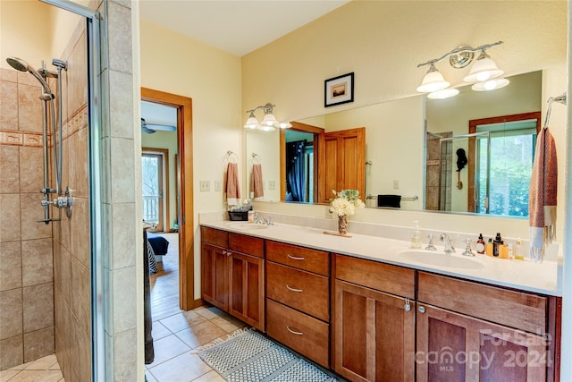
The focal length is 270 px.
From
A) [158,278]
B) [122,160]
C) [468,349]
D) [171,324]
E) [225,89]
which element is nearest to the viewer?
[122,160]

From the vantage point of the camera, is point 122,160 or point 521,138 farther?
point 521,138

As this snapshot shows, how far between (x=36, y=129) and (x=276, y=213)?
206 centimetres

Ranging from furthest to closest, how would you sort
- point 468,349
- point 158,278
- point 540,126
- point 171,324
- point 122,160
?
point 158,278 > point 171,324 > point 540,126 > point 468,349 > point 122,160

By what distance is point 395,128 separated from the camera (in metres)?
2.06

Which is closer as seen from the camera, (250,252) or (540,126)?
(540,126)

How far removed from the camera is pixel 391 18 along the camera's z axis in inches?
79.0

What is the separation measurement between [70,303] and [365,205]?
2.03 meters

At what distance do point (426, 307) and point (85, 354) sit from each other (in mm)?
1598

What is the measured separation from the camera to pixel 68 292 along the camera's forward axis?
61.3 inches

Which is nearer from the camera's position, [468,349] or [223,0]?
[468,349]

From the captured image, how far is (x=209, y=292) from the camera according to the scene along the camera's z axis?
276 cm

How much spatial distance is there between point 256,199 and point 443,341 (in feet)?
7.40

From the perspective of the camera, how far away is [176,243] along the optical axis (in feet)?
19.3

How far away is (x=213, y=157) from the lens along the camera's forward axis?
298 centimetres

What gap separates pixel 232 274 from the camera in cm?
246

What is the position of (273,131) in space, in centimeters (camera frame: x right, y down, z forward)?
(-14, -66, 301)

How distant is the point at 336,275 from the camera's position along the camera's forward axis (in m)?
1.71

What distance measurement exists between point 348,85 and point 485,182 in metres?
1.25

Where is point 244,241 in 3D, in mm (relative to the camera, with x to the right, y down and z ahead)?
(-352, 432, 2330)

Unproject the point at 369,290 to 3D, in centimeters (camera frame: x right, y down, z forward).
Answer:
(47, 56, 156)

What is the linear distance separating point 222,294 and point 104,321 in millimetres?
1608

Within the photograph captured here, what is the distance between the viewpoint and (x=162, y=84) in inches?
103
